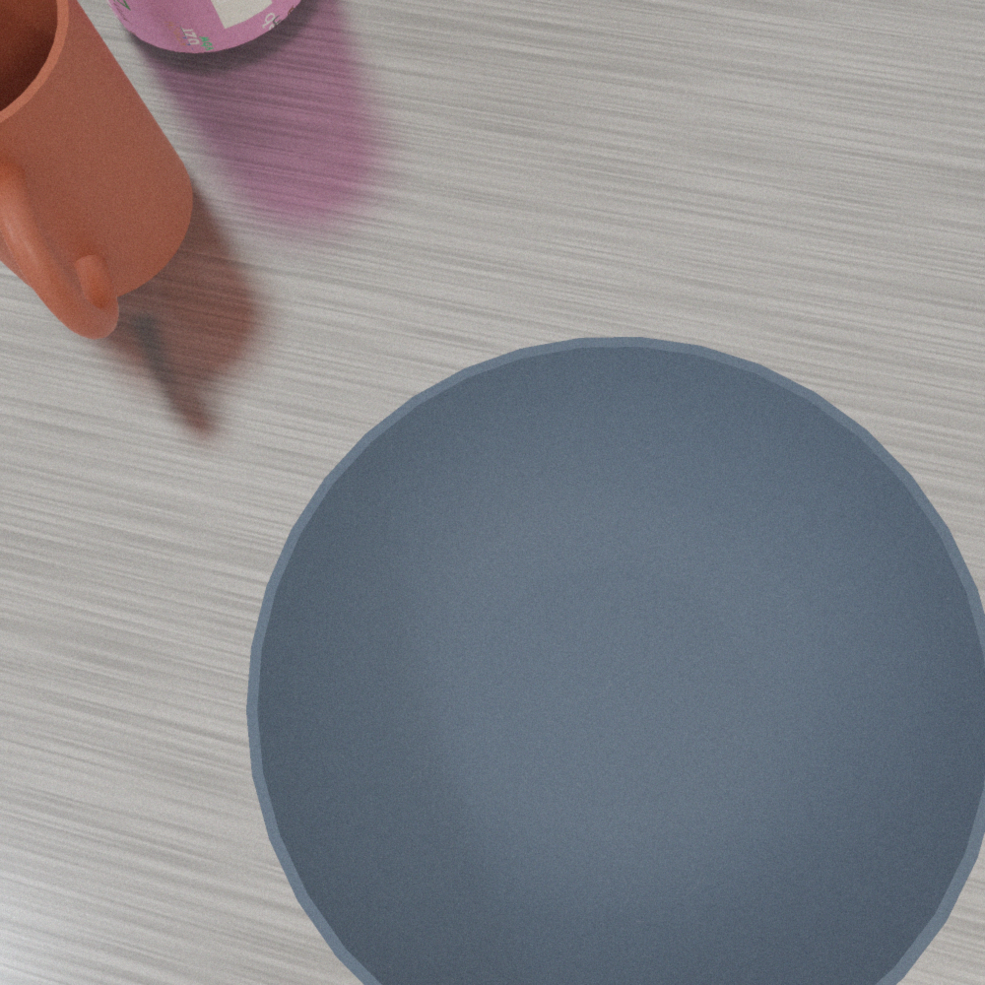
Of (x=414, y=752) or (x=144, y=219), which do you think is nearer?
(x=414, y=752)

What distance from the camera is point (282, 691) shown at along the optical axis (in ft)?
1.02

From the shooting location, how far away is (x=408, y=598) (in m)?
0.34

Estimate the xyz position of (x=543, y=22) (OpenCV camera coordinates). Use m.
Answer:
(0.018, -0.167, 0.406)

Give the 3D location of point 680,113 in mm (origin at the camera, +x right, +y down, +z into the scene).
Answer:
(64, -129, 391)

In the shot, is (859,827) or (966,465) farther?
(966,465)

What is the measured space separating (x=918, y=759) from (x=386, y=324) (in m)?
0.21

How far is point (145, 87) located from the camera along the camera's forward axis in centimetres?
41.4

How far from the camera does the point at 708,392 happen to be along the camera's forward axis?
32.4cm

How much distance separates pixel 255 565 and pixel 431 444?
75 millimetres

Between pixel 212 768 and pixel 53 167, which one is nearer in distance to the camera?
pixel 53 167

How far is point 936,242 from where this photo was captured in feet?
1.21

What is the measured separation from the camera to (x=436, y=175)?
0.39m

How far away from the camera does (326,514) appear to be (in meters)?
0.32

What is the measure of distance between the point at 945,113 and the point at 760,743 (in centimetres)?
21.8

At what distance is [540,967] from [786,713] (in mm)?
99

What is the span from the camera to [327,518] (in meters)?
0.32
